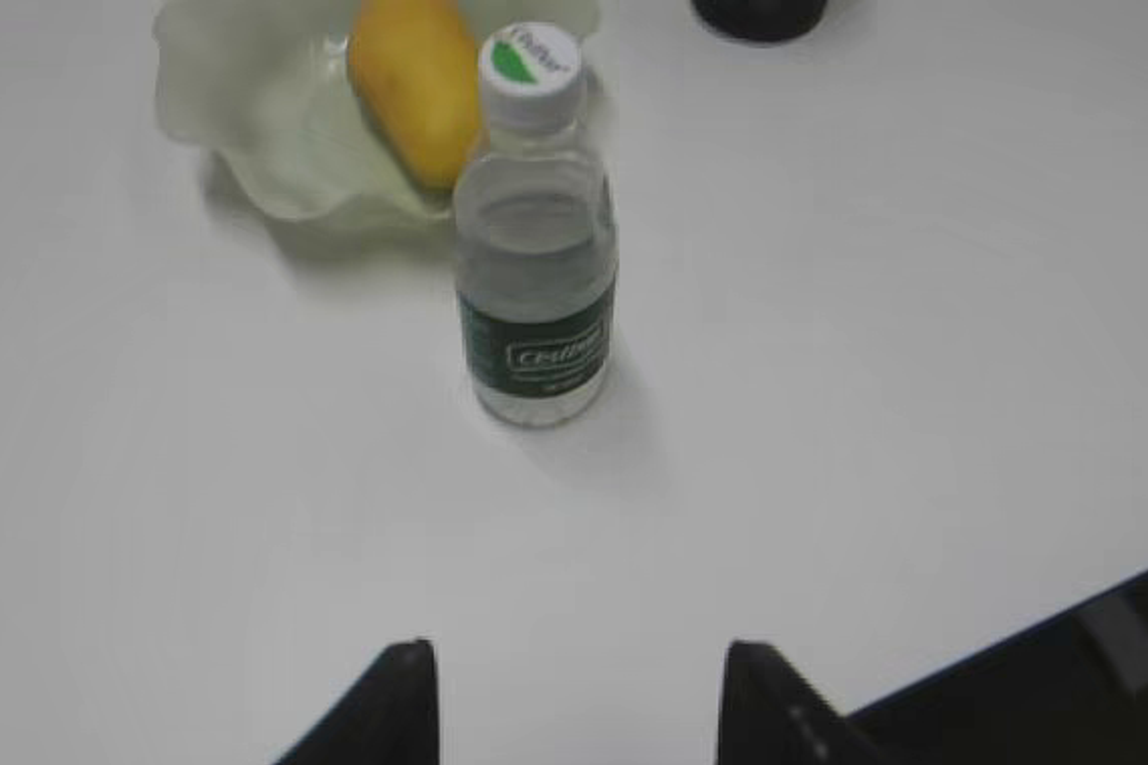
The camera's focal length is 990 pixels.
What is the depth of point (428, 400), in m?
0.434
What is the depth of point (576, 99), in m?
0.296
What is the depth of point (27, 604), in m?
0.385
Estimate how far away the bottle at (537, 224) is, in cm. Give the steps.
Physical size ≈ 5.5 cm
Endpoints: (457, 228), (614, 221)
Size in the image = √((614 − 457)² + (228 − 221)²) = 157 px
Depth = focal length × physical size / size in the image = 990 × 5.5 / 157 = 34.7 cm
